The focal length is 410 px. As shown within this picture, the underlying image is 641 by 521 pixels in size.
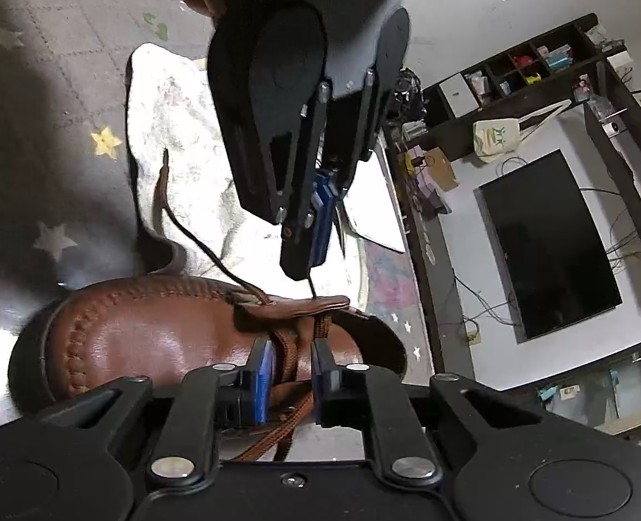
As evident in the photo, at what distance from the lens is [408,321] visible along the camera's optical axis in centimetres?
56.4

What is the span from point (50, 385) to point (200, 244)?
153mm

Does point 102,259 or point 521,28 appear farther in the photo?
point 521,28

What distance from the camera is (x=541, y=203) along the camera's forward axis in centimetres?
221.6

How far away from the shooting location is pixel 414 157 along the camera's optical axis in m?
2.457

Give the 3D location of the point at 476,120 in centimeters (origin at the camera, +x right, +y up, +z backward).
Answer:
(101.7, 88.9, -239.2)

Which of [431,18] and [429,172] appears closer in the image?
[431,18]

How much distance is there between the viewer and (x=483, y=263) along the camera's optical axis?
7.846 feet

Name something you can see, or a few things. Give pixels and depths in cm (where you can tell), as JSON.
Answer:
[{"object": "lace", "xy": [290, 360]}, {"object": "shoe", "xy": [162, 334], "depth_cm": 16.8}, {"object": "cloth", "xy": [184, 140], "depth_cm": 29.4}]

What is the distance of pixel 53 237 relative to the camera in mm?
181

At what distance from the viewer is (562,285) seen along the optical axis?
2.027m

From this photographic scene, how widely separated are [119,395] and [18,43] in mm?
247

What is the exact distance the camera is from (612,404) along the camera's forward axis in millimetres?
1488

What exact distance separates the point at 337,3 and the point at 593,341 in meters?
2.346

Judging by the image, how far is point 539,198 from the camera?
2.241 m

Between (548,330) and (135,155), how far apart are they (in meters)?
2.307

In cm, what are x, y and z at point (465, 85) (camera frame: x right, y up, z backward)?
(97.9, 114.9, -241.9)
